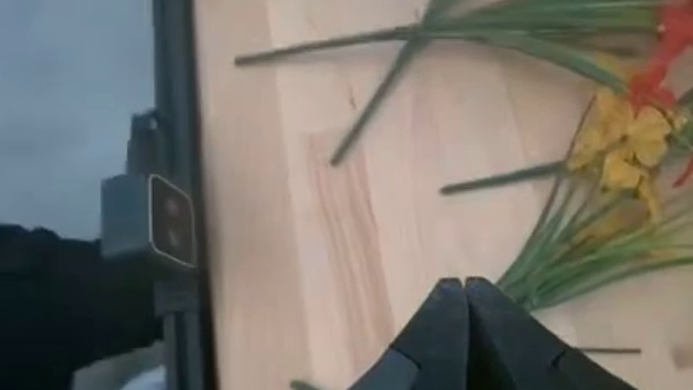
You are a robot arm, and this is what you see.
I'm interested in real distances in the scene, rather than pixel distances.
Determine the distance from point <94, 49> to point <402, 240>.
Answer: They're about 1.126 metres apart.
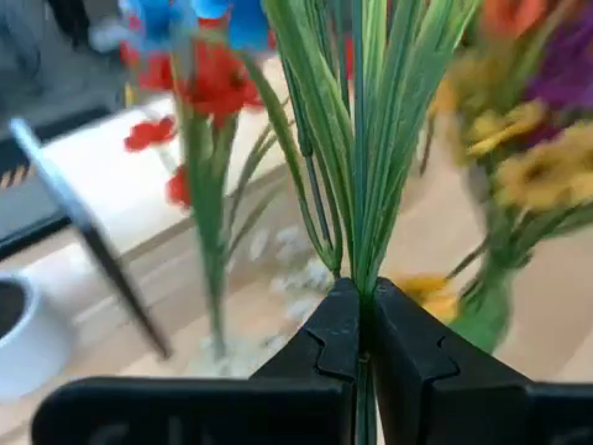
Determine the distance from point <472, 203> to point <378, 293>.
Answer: They're about 0.482 metres apart.
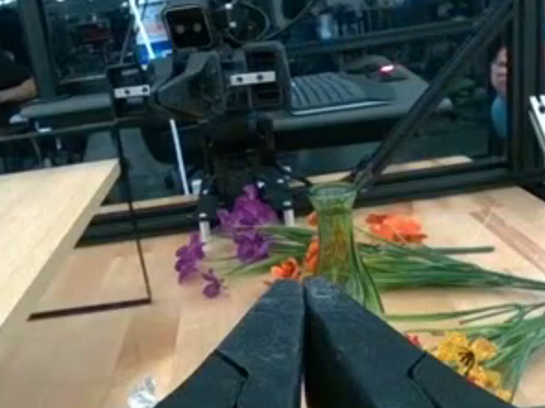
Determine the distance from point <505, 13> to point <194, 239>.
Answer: They're about 0.465 metres apart.
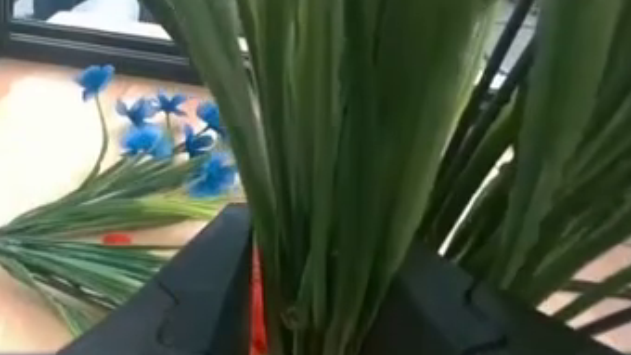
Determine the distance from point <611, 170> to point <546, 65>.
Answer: They're about 0.024 metres apart.
